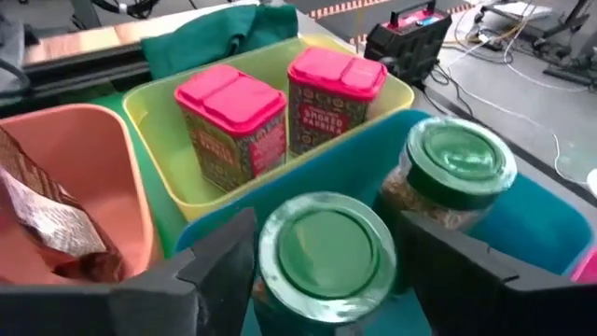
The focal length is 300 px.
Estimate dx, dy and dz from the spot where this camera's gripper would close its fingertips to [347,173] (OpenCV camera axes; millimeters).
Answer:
(21, -16, 104)

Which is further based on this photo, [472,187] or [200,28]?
[200,28]

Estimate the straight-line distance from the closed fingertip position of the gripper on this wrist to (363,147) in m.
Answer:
0.106

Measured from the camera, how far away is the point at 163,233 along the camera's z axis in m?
0.204

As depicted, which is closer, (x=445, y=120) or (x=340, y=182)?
(x=445, y=120)

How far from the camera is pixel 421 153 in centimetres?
12.6

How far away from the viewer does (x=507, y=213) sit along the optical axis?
19.0cm

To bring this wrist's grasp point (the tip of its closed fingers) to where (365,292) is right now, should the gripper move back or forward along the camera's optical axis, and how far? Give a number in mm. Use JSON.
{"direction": "back", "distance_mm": 24}

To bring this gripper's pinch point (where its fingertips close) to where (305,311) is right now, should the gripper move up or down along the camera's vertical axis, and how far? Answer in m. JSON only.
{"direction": "down", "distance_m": 0.019}

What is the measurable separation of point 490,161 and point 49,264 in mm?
211

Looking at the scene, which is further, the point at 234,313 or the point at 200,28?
the point at 200,28

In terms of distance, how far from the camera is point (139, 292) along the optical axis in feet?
0.134

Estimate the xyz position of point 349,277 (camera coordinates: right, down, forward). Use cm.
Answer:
(1.3, 3.1, 8.7)

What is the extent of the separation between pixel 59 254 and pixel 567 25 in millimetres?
3023

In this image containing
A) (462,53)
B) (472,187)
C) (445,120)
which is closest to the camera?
(472,187)

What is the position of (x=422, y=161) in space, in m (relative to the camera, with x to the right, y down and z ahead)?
(0.049, -0.003, 0.124)

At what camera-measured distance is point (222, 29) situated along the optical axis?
31.6 centimetres

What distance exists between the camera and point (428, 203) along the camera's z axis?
12.9 centimetres

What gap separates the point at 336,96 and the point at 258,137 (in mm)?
64

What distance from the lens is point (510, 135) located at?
61.72 inches

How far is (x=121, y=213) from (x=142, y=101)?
0.280ft

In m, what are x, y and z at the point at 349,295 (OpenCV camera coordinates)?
(0.013, 0.035, 0.084)

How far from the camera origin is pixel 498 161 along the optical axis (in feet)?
0.406

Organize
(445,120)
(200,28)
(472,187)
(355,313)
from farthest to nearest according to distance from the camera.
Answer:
(200,28)
(445,120)
(472,187)
(355,313)

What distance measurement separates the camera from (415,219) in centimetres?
9.7

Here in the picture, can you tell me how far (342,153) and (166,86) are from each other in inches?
6.03

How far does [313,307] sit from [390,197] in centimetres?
8.3
